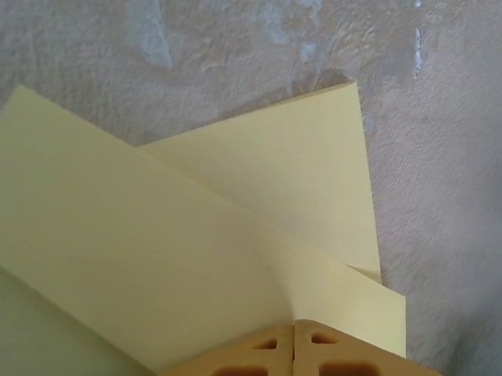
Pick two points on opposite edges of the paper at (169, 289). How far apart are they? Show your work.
Actual size ~ 3.3 cm
Edges: (132, 356), (221, 198)
Size in pixels = sqrt((221 - 132)**2 + (356 - 198)**2) = 181 px
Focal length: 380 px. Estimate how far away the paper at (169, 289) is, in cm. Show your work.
Depth = focal length * actual size / size in pixels = 380 * 3.3 / 181 = 6.9 cm
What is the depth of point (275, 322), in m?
0.089
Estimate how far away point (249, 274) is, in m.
0.081
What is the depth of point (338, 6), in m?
0.084
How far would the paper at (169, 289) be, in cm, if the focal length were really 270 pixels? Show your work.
Depth = focal length * actual size / size in pixels = 270 * 3.3 / 181 = 4.9 cm
